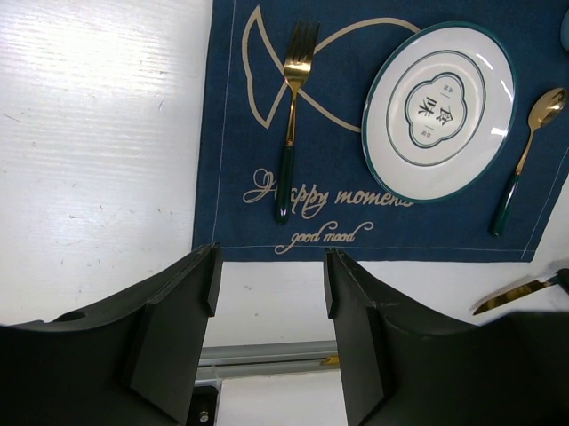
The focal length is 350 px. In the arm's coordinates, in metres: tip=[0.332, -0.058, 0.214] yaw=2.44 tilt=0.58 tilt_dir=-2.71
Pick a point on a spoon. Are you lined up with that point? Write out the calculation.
Spoon: pixel (549, 104)
Going straight down, the gripper lands at: (222, 161)
Error right in the image ≈ 0.366 m
Error up in the image ≈ 0.050 m
Image right, in the arm's axes = (cos(yaw), sin(yaw)) = (cos(2.44), sin(2.44)) = (-0.764, 0.645)
Image up, in the arm's axes = (-sin(yaw), cos(yaw)) = (-0.645, -0.764)
Move = error right * image right + error up * image up = 0.366 * (-0.764, 0.645) + 0.050 * (-0.645, -0.764) = (-0.312, 0.198) m
Goal = tip + move = (0.332, -0.058) + (-0.312, 0.198) = (0.020, 0.140) m
Length of the move = sqrt((-0.312)^2 + 0.198^2) = 0.370 m
Lined up (within 0.02 m)? 0.370 >= 0.02, so no
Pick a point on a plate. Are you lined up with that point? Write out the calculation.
Plate: pixel (441, 101)
Going straight down, the gripper lands at: (222, 161)
Error right in the image ≈ 0.227 m
Error up in the image ≈ 0.053 m
Image right, in the arm's axes = (cos(yaw), sin(yaw)) = (cos(2.44), sin(2.44)) = (-0.764, 0.645)
Image up, in the arm's axes = (-sin(yaw), cos(yaw)) = (-0.645, -0.764)
Move = error right * image right + error up * image up = 0.227 * (-0.764, 0.645) + 0.053 * (-0.645, -0.764) = (-0.208, 0.106) m
Goal = tip + move = (0.332, -0.058) + (-0.208, 0.106) = (0.124, 0.048) m
Length of the move = sqrt((-0.208)^2 + 0.106^2) = 0.233 m
Lined up (within 0.02 m)? 0.233 >= 0.02, so no
